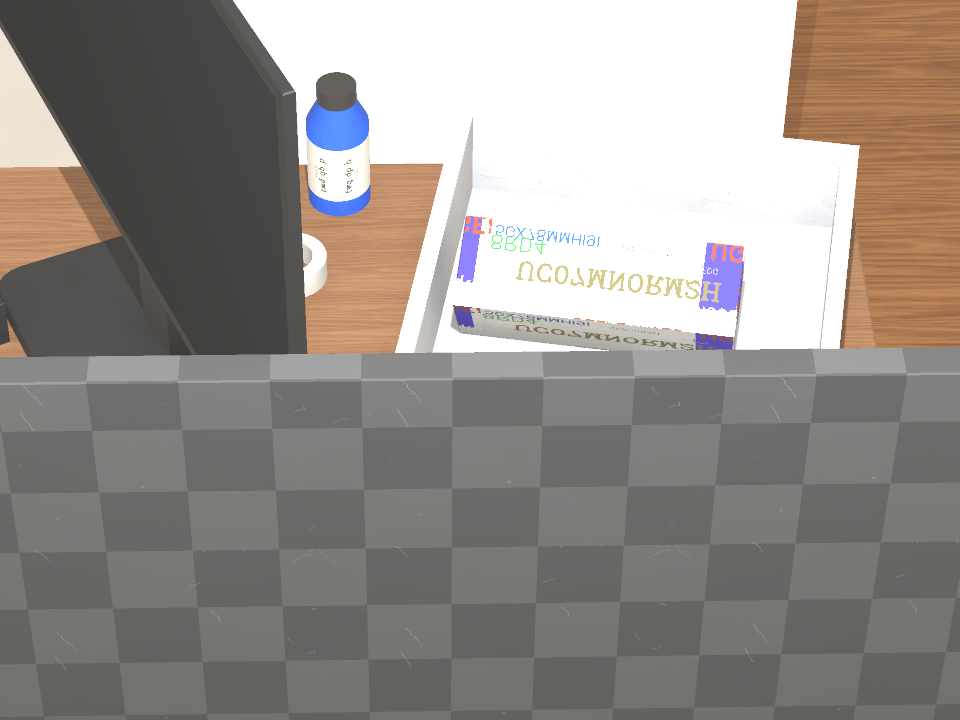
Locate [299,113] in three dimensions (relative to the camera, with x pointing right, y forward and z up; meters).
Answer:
(-0.166, 2.684, 0.226)

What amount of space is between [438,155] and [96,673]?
3.857 feet

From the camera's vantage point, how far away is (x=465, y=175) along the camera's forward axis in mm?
2180

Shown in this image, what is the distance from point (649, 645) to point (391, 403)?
9.35 inches

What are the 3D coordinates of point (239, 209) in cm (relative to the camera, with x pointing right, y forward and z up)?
(-14.4, 175.6, 9.0)

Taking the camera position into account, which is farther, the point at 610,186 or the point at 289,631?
the point at 610,186

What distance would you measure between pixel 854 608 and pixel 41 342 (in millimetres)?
737

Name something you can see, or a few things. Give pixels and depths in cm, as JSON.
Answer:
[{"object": "bottle", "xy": [338, 147], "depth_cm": 216.6}, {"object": "monitor", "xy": [167, 181], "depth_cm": 189.9}]

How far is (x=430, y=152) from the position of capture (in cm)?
272.1

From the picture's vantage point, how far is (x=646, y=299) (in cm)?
204.5

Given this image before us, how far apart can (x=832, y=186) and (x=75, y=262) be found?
1.852 feet

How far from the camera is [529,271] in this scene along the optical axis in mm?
2056

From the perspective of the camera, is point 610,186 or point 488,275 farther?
point 610,186

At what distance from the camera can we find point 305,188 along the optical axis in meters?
2.24

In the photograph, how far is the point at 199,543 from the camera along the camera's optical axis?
5.074 feet

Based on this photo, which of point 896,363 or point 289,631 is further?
point 289,631

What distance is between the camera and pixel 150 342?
82.63 inches

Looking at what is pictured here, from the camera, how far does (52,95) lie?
214.0 centimetres
